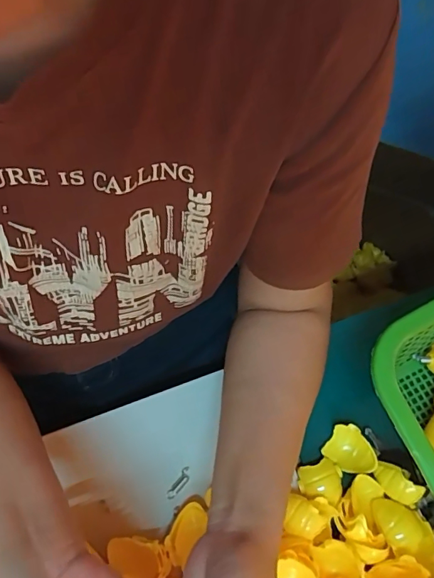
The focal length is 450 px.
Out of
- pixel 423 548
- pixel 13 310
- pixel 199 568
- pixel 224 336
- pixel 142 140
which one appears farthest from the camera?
pixel 224 336

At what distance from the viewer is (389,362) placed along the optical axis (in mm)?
354

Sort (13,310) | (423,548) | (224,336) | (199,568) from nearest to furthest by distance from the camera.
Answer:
(199,568)
(13,310)
(423,548)
(224,336)

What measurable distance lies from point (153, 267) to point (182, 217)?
0.163 feet

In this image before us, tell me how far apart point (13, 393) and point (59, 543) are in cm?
13.0

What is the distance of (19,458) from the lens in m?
0.30

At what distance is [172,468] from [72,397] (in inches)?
4.79

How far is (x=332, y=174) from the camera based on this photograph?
256 millimetres

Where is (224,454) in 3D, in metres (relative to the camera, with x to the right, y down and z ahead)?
(0.005, 0.120, 0.328)

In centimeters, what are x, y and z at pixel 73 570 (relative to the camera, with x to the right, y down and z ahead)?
(-8.0, 15.7, 25.1)

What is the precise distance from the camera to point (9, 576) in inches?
9.49

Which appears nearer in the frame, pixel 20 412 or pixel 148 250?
pixel 148 250

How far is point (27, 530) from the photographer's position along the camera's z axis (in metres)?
0.26

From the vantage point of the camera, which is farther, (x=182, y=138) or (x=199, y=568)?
(x=199, y=568)

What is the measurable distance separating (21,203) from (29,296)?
6.9cm

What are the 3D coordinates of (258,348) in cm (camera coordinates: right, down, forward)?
(3.4, 4.9, 37.3)

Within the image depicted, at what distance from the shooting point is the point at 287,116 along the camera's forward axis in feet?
0.73

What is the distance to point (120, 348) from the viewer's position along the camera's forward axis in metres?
0.41

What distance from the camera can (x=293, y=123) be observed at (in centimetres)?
22.4

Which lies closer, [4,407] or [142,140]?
[142,140]

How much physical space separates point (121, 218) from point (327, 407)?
0.27m

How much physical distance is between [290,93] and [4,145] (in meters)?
0.14

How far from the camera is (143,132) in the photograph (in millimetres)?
228
